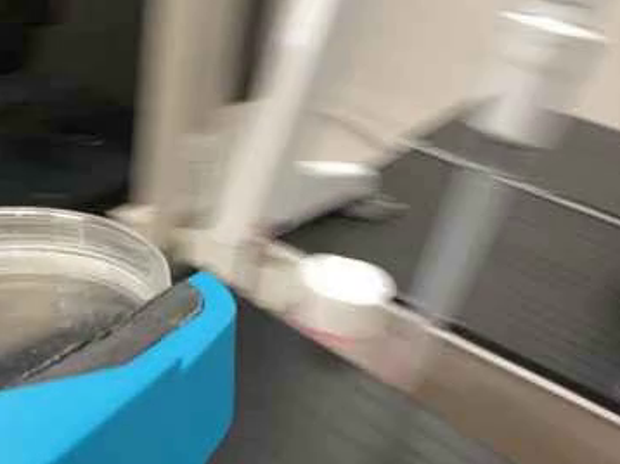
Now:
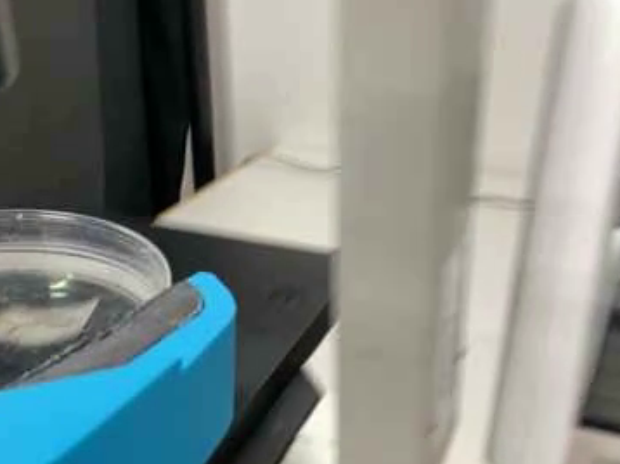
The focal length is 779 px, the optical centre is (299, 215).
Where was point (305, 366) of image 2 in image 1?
[147, 188]
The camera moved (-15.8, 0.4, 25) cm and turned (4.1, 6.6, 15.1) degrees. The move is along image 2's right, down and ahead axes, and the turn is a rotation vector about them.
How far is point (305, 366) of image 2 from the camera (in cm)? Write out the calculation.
Match in image 1: (147, 188)
Lens distortion: small
Corrected for the turn = (147, 188) rotated by (-4.1, -6.6, -15.1) degrees = (57, 297)
Disparity in x = 57 - 305 = -248 px
Pixels from centre = 57 - 299 = -242 px
Depth = (focal length * move right - pixels from centre * move ahead) / disparity = (779 * (-15.8) - (-242) * 25) / (-248) = (-12308.2 - (-6050)) / (-248) = -6258.2 / (-248) = 25.2 cm
